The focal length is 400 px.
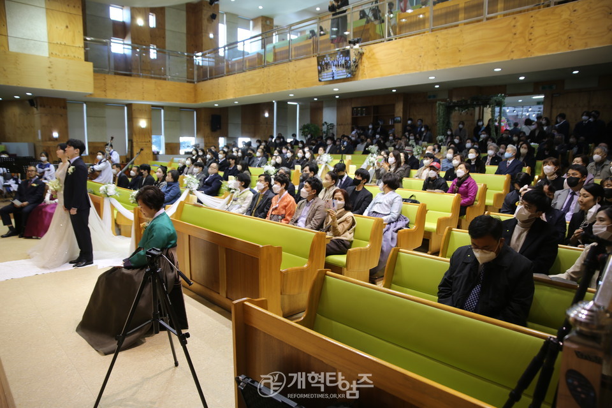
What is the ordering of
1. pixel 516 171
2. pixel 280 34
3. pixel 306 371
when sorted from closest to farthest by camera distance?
pixel 306 371
pixel 516 171
pixel 280 34

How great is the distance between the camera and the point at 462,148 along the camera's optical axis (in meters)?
11.3

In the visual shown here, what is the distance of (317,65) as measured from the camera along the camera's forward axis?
412 inches

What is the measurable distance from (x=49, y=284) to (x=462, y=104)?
12522 millimetres

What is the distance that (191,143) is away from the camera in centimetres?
1831

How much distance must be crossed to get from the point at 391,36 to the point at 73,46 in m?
9.44

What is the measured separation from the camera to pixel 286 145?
1495 cm

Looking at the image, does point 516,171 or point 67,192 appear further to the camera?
point 516,171

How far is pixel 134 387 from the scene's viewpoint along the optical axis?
265 centimetres

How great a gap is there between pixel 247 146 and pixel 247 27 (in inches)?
303

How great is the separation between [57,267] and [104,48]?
10670 mm

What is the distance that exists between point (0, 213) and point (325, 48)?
7.82 m

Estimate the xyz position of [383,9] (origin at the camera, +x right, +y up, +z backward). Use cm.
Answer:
(168, 423, -868)

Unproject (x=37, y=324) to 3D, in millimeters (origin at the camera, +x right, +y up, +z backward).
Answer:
(-2395, -1077, -3564)

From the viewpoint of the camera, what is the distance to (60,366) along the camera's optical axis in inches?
114

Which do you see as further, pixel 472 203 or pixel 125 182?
pixel 125 182

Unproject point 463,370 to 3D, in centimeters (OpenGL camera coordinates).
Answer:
(70, -74, -177)

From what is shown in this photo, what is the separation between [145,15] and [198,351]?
16.6 meters

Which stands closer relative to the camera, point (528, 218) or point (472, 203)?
point (528, 218)

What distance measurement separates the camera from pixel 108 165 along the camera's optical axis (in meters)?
8.16

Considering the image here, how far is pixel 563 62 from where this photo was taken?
760cm

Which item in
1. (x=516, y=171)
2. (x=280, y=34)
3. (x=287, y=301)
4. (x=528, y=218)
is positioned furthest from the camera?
(x=280, y=34)

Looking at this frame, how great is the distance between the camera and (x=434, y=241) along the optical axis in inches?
215
